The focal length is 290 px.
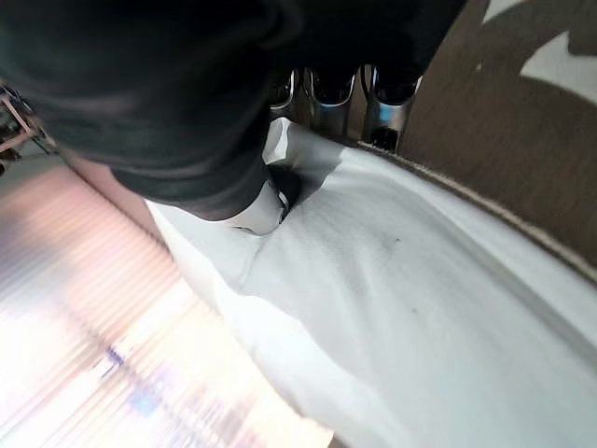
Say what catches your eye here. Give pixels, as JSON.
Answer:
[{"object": "sheet", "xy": [391, 308]}]

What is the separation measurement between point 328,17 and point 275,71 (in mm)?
20

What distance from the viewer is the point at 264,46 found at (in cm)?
6.8

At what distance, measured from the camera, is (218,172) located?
0.259ft

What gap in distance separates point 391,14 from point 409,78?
0.033 m

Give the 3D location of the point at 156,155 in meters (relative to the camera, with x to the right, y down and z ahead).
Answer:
(-0.030, -0.019, 0.068)

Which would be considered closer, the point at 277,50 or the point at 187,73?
the point at 187,73

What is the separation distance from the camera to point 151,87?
0.055 meters

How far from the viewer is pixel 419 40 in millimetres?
84

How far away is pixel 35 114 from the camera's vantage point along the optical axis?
6.2cm

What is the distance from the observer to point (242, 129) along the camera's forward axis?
0.075 m

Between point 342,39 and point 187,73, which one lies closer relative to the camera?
point 187,73

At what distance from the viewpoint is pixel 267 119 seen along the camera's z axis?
3.29 inches

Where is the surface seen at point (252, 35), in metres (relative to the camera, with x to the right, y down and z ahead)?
(-0.007, -0.042, 0.062)

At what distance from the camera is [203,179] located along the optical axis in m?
0.079

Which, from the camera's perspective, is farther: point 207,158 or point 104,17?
point 207,158

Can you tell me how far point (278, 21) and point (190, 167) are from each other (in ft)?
0.128

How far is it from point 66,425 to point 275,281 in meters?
1.511
